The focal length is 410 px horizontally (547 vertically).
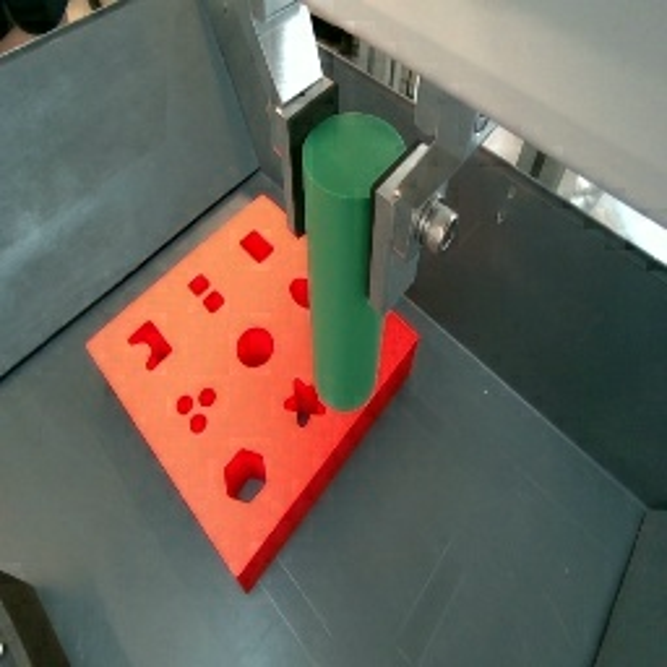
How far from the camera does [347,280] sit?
13.5cm

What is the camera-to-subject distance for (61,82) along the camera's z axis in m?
0.452

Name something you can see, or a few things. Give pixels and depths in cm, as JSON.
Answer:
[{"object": "peg", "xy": [347, 261], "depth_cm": 13.0}]

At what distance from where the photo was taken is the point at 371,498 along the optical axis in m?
0.372

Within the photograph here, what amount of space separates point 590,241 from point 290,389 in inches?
10.48

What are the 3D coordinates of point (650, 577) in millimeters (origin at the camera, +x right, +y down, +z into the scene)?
(254, 144, 316)

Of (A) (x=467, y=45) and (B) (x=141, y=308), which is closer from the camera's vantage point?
(A) (x=467, y=45)

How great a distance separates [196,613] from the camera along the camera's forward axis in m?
0.328

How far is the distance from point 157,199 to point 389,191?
0.461 meters

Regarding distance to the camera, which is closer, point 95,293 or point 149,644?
point 149,644

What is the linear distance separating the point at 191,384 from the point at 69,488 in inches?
5.40

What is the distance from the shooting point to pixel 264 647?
12.53 inches

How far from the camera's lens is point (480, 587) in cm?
33.9

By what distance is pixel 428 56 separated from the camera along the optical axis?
0.077m

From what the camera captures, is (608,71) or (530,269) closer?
(608,71)

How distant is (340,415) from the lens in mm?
354

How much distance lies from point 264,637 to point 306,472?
0.336ft

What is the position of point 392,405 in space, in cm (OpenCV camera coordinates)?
(6.7, 5.5, 41.4)
